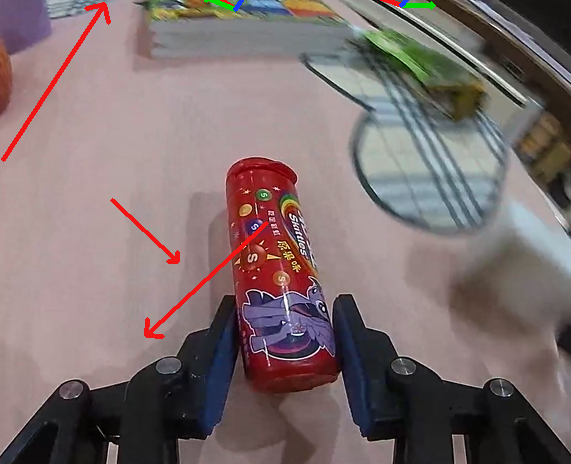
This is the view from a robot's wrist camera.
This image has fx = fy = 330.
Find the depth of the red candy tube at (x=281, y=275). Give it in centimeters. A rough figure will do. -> around 11 cm
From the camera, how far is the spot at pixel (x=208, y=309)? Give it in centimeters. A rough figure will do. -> around 13 cm
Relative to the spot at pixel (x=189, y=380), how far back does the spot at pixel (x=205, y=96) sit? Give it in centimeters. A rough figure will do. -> around 12 cm
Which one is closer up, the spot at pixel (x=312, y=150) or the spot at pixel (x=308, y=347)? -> the spot at pixel (x=308, y=347)
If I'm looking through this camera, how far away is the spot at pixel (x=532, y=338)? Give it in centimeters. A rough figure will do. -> around 15 cm
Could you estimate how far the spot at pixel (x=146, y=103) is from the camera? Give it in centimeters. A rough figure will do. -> around 18 cm
